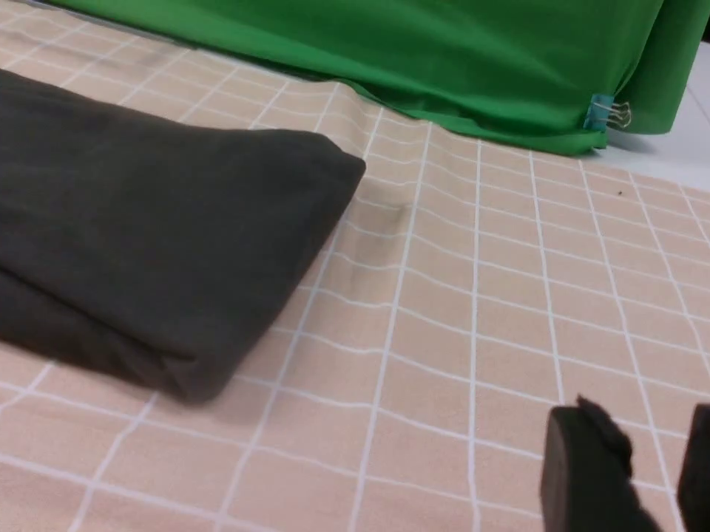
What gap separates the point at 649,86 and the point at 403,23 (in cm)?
22.5

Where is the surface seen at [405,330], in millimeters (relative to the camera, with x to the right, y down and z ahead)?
(27, 35, 356)

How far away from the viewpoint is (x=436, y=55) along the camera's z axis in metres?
0.596

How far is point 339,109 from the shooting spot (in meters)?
0.583

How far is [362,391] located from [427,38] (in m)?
0.382

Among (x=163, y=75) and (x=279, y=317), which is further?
(x=163, y=75)

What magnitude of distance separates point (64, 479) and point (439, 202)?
1.026 feet

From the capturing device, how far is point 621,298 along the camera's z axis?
1.412ft

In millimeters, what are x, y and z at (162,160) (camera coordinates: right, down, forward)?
(-121, -67, 430)

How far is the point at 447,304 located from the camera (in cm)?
38.5

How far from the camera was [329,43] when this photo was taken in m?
0.612

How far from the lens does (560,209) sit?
0.517 m

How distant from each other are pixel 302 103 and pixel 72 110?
0.192 metres

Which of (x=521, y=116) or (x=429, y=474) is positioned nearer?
(x=429, y=474)

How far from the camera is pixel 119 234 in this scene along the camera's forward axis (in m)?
0.360

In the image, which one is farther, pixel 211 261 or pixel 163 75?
pixel 163 75

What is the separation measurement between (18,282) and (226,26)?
1.260ft

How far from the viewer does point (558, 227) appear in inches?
19.48

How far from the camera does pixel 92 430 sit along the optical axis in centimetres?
27.3

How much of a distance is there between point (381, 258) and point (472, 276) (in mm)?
59

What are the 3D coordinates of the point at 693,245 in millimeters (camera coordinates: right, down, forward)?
(260, -16, 509)
